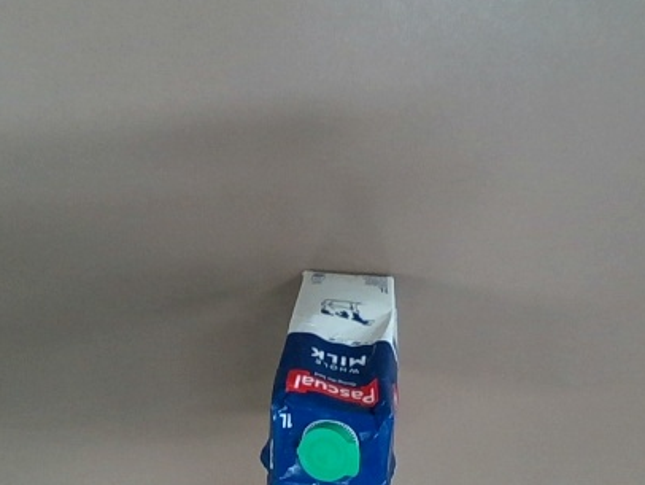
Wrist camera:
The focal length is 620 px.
Does the gap between the lens and the spot at pixel (x=423, y=442) exceed 10 inches?
A: Yes B: No
Answer: A
Is the spot at pixel (x=432, y=61) further back in the scene than the spot at pixel (x=339, y=356)?
A: No B: Yes
Answer: B
Quick check: how far is the spot at pixel (x=432, y=61) from the spot at pixel (x=423, y=442)?
A: 13 inches B: 26 inches C: 53 inches
Answer: A
Range to the spot at pixel (x=596, y=298)?
A: 14 inches B: 20 inches
Answer: B
is the spot at pixel (x=331, y=466) nearer to camera compared to the spot at pixel (x=445, y=188)
A: Yes B: No
Answer: A
At what distance from the camera does the spot at pixel (x=38, y=366) appear?
A: 14 inches B: 22 inches
Answer: B
The spot at pixel (x=596, y=298) from the spot at pixel (x=38, y=366), distance?
A: 33 inches B: 56 inches C: 19 inches
Answer: C
